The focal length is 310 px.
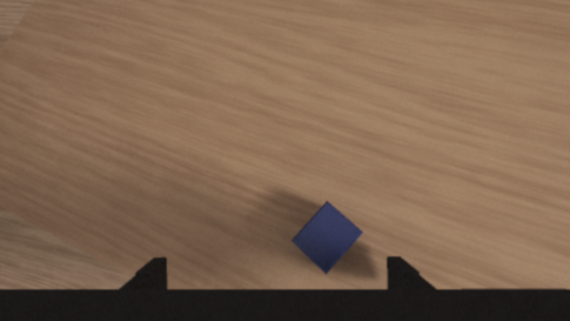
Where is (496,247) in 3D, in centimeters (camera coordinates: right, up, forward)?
(10.7, -4.4, 16.4)

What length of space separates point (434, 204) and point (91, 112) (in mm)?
241

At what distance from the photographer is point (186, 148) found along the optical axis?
20.7 cm

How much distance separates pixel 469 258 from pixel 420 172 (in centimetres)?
4.9

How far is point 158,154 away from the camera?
0.209 meters

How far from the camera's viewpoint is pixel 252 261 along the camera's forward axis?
0.180 m

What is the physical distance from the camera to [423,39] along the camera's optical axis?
20.4cm

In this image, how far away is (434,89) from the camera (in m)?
0.193

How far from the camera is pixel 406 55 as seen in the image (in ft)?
0.664

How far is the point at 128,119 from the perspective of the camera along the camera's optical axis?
0.725 ft

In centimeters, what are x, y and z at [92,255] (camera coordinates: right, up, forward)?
(-12.4, -6.1, 19.5)

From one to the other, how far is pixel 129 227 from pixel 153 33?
0.150m

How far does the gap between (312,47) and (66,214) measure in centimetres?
20.3

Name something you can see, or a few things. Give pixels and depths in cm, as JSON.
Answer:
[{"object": "block", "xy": [327, 236], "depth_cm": 15.3}]

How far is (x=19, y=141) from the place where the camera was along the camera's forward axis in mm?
230
